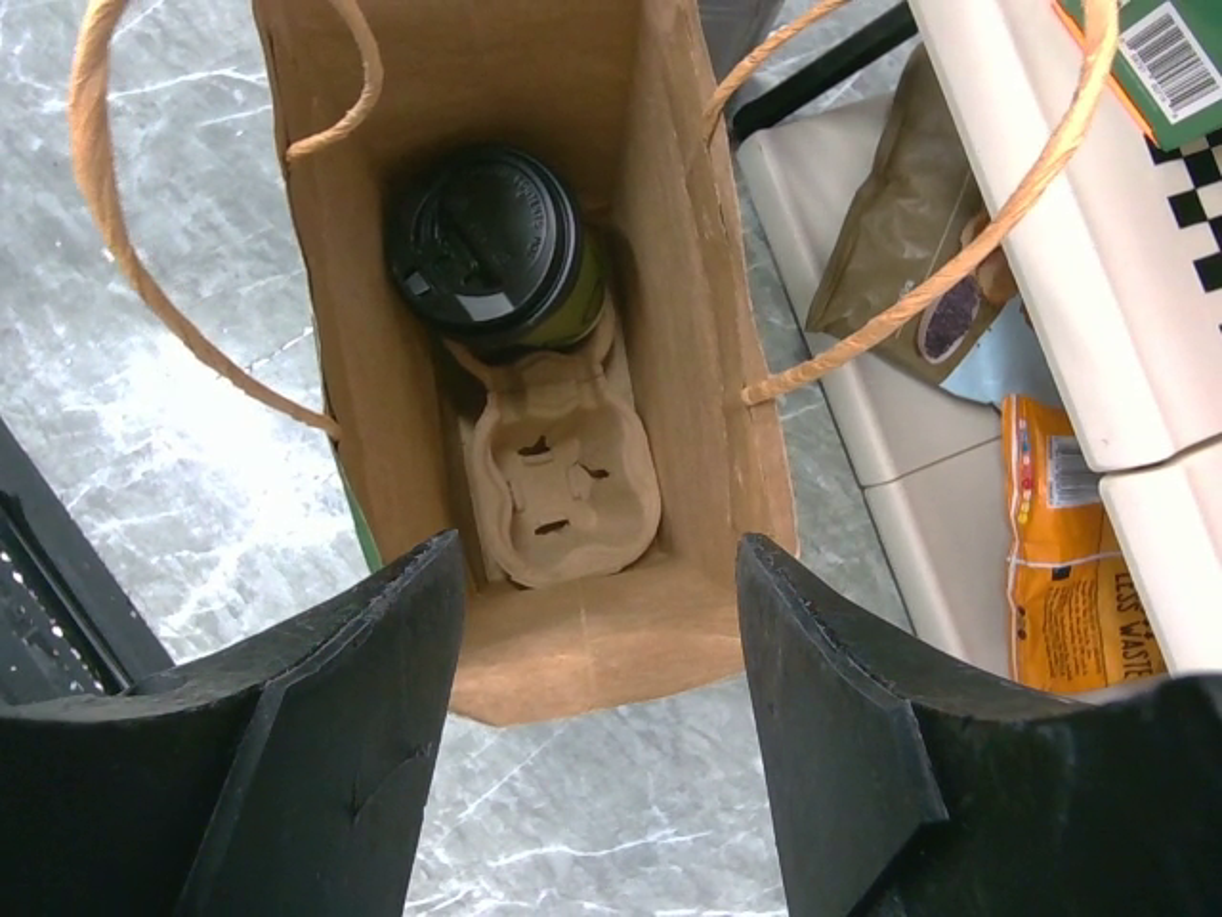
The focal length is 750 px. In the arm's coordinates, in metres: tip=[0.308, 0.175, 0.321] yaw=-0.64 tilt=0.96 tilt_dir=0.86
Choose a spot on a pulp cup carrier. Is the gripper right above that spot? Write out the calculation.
Pulp cup carrier: at (564, 469)
Where the gripper would land: (566, 528)
Offset right in the image ~ -0.001 m
Offset up in the image ~ 0.034 m
Image right, in the arm's axes = (cos(yaw), sin(yaw)) = (cos(-0.64), sin(-0.64)) = (0.802, -0.597)
Image up, in the arm's axes = (-sin(yaw), cos(yaw)) = (0.597, 0.802)
Move = offset right * image right + offset up * image up = -0.001 * (0.802, -0.597) + 0.034 * (0.597, 0.802) = (0.019, 0.028) m
Goal = tip + move = (0.308, 0.175) + (0.019, 0.028) = (0.327, 0.203) m
Distance to move = sqrt(0.019**2 + 0.028**2) = 0.034 m
Lined up (within 0.02 m)? 0.034 >= 0.02, so no
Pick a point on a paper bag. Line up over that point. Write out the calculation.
Paper bag: at (556, 660)
Where the gripper would land: (566, 528)
Offset right in the image ~ -0.008 m
Offset up in the image ~ -0.035 m
Image right, in the arm's axes = (cos(yaw), sin(yaw)) = (cos(-0.64), sin(-0.64)) = (0.802, -0.597)
Image up, in the arm's axes = (-sin(yaw), cos(yaw)) = (0.597, 0.802)
Move = offset right * image right + offset up * image up = -0.008 * (0.802, -0.597) + (-0.035) * (0.597, 0.802) = (-0.027, -0.023) m
Goal = tip + move = (0.308, 0.175) + (-0.027, -0.023) = (0.281, 0.152) m
Distance to move = sqrt((-0.027)**2 + (-0.023)**2) = 0.035 m
Lined up already (within 0.02 m)? 0.035 >= 0.02, so no
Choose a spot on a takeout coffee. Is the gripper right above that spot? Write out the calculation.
Takeout coffee: at (493, 247)
Where the gripper would land: (566, 528)
Offset right in the image ~ -0.036 m
Offset up in the image ~ 0.120 m
Image right, in the arm's axes = (cos(yaw), sin(yaw)) = (cos(-0.64), sin(-0.64)) = (0.802, -0.597)
Image up, in the arm's axes = (-sin(yaw), cos(yaw)) = (0.597, 0.802)
Move = offset right * image right + offset up * image up = -0.036 * (0.802, -0.597) + 0.120 * (0.597, 0.802) = (0.043, 0.118) m
Goal = tip + move = (0.308, 0.175) + (0.043, 0.118) = (0.351, 0.293) m
Distance to move = sqrt(0.043**2 + 0.118**2) = 0.126 m
Lined up (within 0.02 m)? 0.126 >= 0.02, so no
